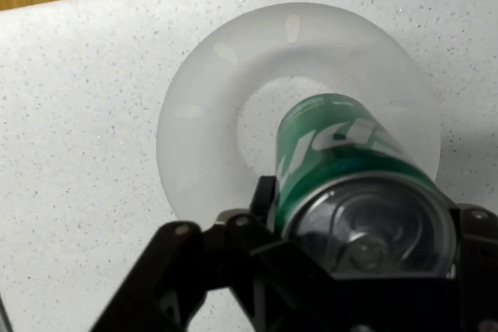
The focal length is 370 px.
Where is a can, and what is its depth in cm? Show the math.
Pixel: (363, 214)
Edges: (279, 185), (434, 185)
Size in the image = 434 - 279 = 155 px
Actual size: about 5.3 cm
Depth = focal length * actual size / size in the image = 370 * 5.3 / 155 = 12.7 cm
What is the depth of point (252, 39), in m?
0.278
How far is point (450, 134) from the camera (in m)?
0.349
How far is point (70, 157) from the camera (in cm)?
35.5
